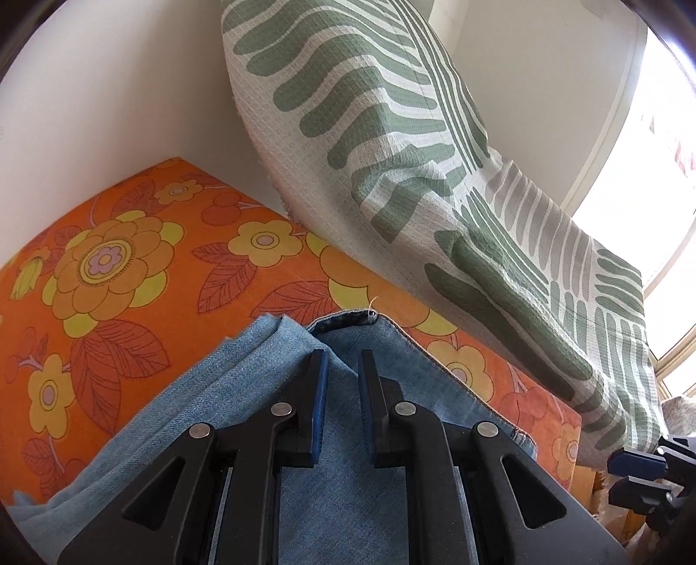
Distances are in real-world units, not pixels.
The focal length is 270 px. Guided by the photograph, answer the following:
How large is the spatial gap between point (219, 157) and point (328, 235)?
34.0 cm

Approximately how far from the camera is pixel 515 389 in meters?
0.180

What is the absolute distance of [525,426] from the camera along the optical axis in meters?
0.157

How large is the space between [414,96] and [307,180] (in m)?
0.251

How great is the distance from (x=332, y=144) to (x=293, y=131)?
0.045m

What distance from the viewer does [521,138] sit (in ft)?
1.962

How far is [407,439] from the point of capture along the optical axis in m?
0.067

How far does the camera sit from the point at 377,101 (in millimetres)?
213

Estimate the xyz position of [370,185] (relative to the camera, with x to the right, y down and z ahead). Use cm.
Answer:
(2.7, -10.1, 24.9)

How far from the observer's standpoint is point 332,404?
0.113 m

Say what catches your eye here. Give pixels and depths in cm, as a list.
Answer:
- orange flower sheet [130,269]: 18.6 cm
- green striped pillow [391,152]: 23.6 cm
- blue pants [244,391]: 10.0 cm

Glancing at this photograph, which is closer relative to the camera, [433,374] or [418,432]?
[418,432]

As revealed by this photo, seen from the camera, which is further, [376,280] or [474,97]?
[474,97]

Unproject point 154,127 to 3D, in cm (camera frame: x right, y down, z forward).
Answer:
(-29.4, -25.1, 28.1)

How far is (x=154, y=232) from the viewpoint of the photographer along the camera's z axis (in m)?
0.222

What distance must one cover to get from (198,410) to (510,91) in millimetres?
946

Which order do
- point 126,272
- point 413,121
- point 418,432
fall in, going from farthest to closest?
1. point 413,121
2. point 126,272
3. point 418,432

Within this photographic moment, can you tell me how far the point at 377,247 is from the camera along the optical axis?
258 millimetres
